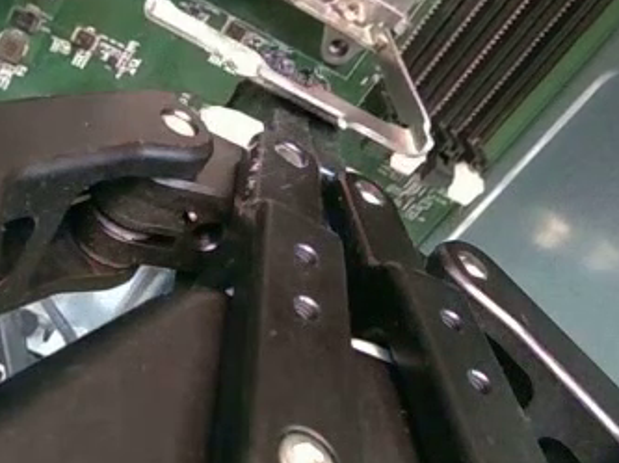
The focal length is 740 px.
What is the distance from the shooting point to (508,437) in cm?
8.2

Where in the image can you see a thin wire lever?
(417, 101)

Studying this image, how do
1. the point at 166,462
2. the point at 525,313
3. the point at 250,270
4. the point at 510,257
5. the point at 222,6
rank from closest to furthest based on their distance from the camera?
the point at 166,462
the point at 250,270
the point at 525,313
the point at 222,6
the point at 510,257

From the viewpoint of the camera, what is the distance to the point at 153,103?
0.112 m

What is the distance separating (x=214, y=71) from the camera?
0.200 metres

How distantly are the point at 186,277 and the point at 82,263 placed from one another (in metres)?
0.017

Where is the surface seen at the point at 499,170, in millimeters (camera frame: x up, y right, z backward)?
(19, 56, -226)

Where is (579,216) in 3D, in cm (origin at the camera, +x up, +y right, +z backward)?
(0.4, 6.8, -19.5)

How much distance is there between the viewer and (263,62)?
6.26 inches

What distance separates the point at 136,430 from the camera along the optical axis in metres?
0.066

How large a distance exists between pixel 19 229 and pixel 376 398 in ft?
0.157

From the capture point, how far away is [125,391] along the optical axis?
0.227 ft

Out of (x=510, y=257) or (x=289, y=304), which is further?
(x=510, y=257)

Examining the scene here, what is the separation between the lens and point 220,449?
6.6 centimetres

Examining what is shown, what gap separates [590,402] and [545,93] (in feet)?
0.423

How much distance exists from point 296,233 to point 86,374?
0.037 meters

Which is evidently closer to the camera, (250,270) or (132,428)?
(132,428)

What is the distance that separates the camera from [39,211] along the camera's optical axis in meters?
0.089
